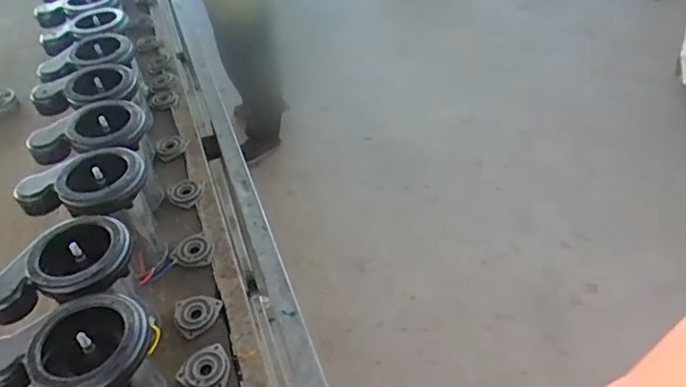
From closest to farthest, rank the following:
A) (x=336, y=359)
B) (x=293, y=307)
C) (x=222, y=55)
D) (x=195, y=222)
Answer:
(x=293, y=307) → (x=195, y=222) → (x=336, y=359) → (x=222, y=55)

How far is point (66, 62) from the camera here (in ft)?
3.273

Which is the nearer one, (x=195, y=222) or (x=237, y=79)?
(x=195, y=222)

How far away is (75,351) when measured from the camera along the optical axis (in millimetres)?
554

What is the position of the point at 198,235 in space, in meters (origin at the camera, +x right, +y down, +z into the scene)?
(-0.241, 0.070, 0.883)

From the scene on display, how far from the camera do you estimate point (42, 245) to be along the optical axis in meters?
0.633

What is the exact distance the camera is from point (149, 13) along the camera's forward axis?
1623 mm

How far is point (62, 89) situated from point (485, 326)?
1415mm

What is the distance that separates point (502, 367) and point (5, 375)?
142.6 centimetres

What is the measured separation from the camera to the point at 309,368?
2.316 ft

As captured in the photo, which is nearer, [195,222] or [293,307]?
[293,307]

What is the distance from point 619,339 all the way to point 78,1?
5.986 ft

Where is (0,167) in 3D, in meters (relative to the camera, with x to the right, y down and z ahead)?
(-0.707, -0.054, 1.095)

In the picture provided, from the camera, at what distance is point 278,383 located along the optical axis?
0.693m

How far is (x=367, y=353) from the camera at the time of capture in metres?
1.666

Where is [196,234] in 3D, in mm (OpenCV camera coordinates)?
(-245, 69, 886)

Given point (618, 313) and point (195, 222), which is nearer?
point (195, 222)

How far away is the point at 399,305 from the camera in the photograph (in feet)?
5.829

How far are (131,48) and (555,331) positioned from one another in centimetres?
152.0

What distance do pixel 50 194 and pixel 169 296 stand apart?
0.221 meters

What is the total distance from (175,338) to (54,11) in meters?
0.853

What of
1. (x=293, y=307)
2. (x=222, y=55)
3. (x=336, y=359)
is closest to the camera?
(x=293, y=307)

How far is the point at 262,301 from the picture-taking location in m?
0.793
